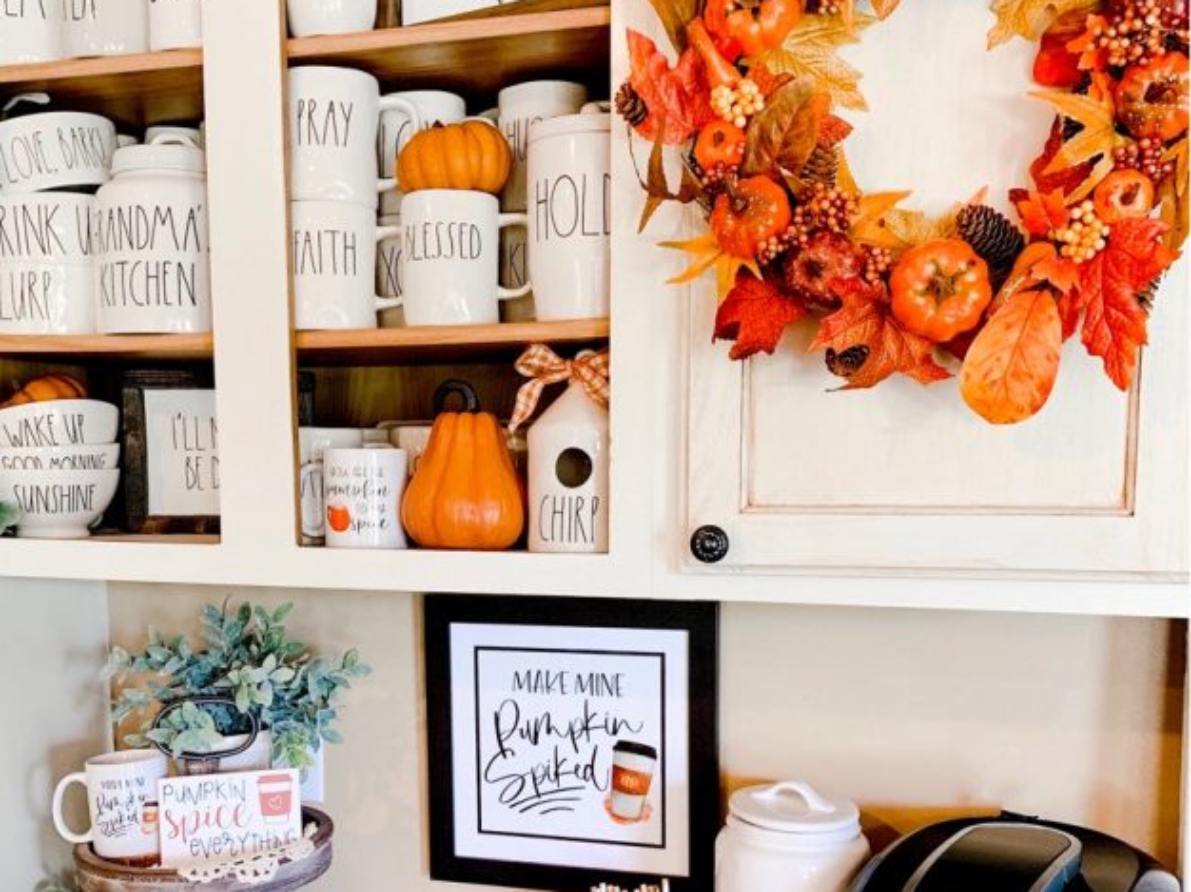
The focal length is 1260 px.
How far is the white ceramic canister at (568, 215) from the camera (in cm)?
114.4
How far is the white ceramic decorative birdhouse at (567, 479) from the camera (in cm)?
117.9
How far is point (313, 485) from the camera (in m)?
1.265
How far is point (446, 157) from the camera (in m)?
1.197
